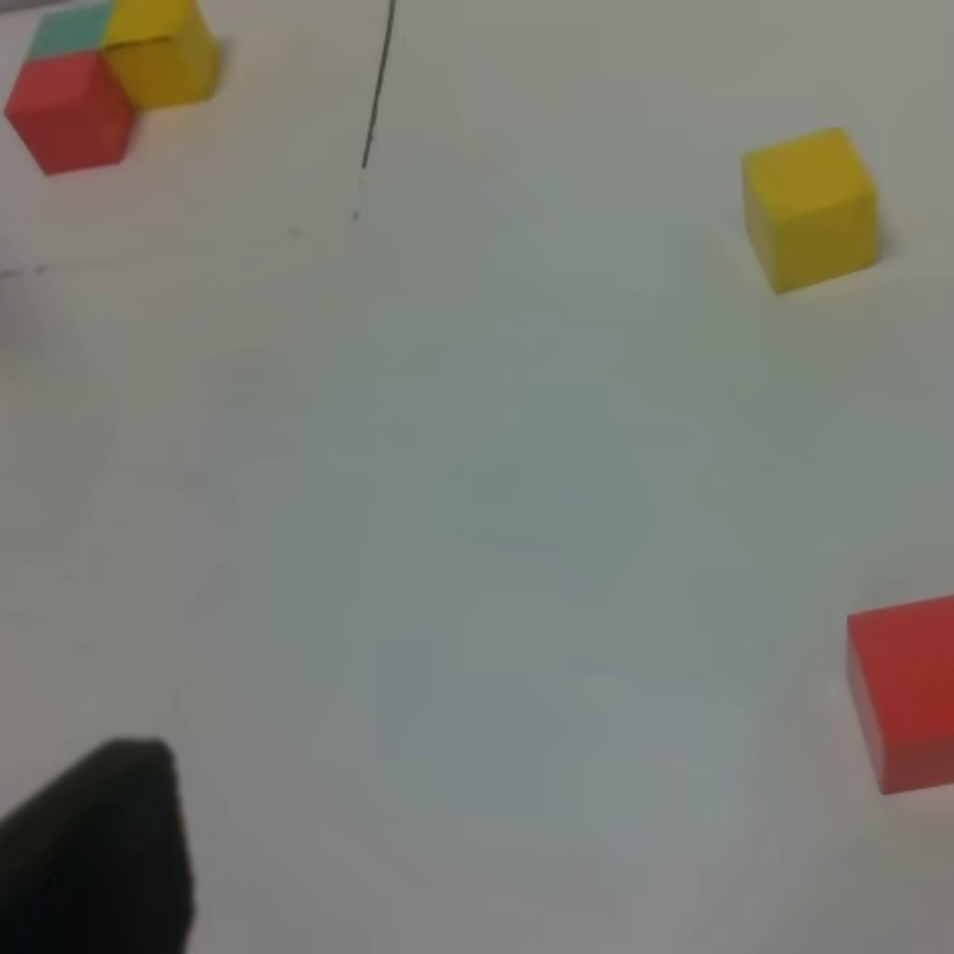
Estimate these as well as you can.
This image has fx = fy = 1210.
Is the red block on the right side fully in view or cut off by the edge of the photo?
Cut off by the edge
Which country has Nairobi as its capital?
Kenya
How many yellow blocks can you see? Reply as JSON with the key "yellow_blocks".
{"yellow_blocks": 2}
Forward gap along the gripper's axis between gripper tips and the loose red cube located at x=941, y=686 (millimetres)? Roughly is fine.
162 millimeters.
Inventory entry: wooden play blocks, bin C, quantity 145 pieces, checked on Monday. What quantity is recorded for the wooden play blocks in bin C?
145 pieces
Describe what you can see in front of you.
A pale, mostly bare surface has some coloured blocks on it, with a small cluster in the top left and others towards the right. Thin dark lines are marked on the surface near the top, and a blurry black shape shows in the bottom left corner.
